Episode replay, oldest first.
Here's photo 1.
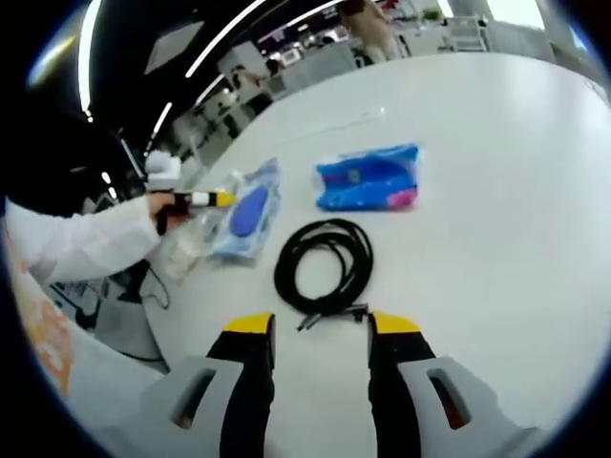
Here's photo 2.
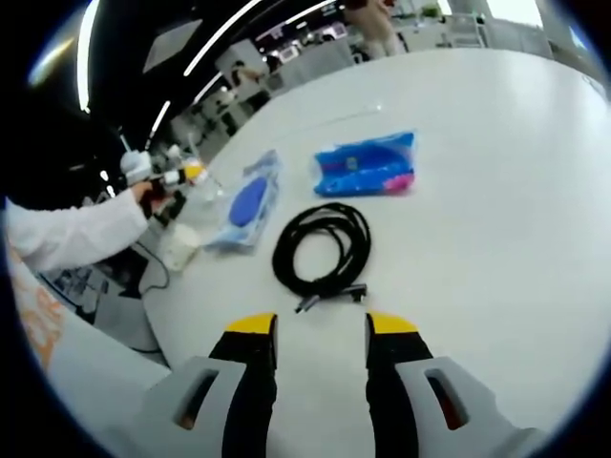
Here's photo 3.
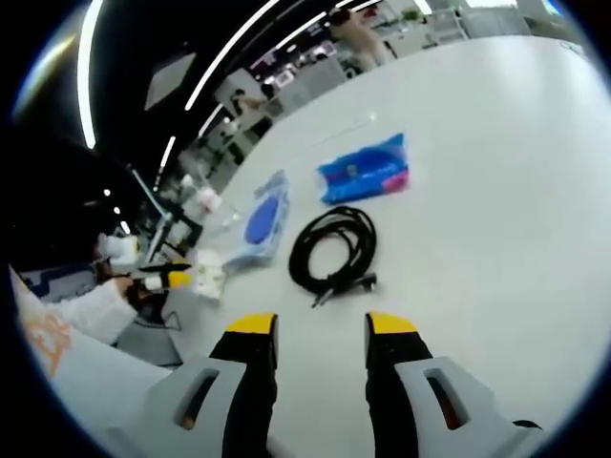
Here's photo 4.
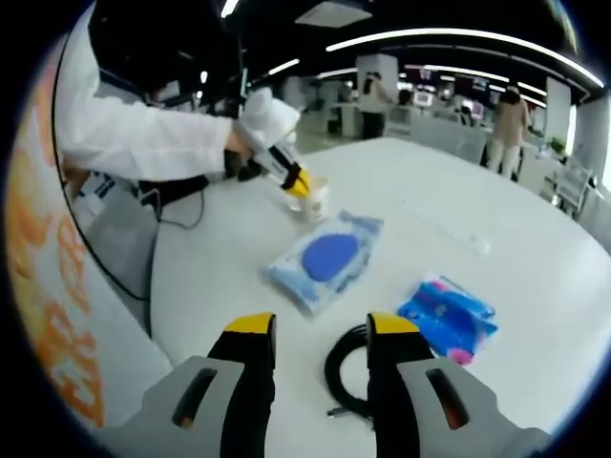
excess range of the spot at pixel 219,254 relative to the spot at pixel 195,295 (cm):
8
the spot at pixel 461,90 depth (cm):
198
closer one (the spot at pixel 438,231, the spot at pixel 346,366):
spot at pixel 346,366
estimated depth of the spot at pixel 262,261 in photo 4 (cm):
34
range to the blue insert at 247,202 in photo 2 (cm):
34
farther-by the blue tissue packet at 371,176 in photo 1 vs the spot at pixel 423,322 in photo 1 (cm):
11
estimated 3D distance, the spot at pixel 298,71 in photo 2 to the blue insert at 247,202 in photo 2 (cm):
100
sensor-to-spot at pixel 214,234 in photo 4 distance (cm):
43
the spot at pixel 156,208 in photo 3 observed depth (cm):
61
